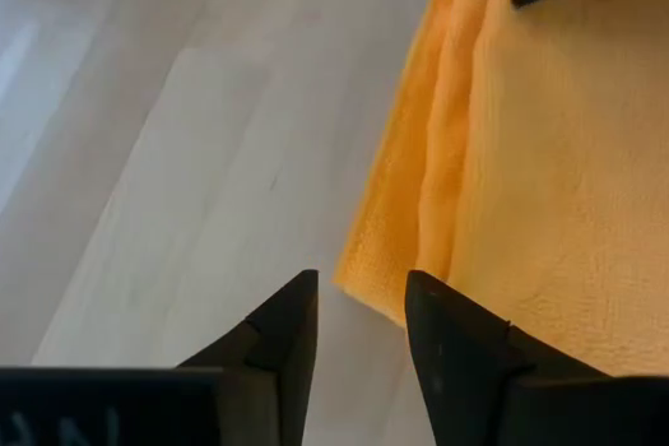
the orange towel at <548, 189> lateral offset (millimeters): 64 to the right
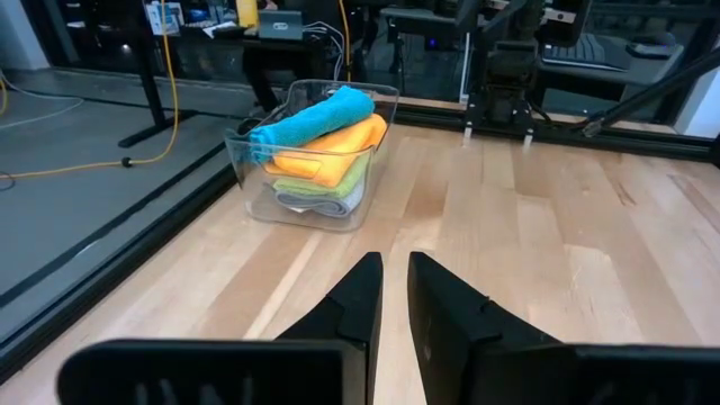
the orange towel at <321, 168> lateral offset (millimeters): 60 to the left
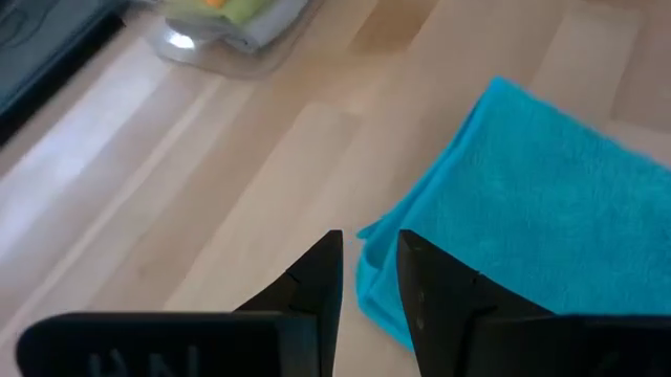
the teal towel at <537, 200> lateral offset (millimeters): 99 to the right
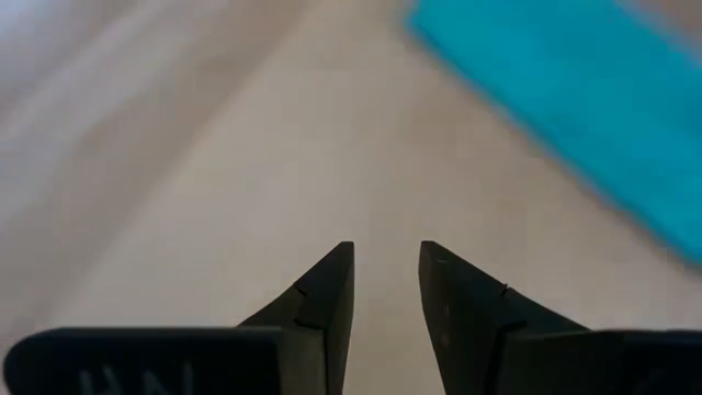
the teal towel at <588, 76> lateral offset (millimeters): 156 to the right
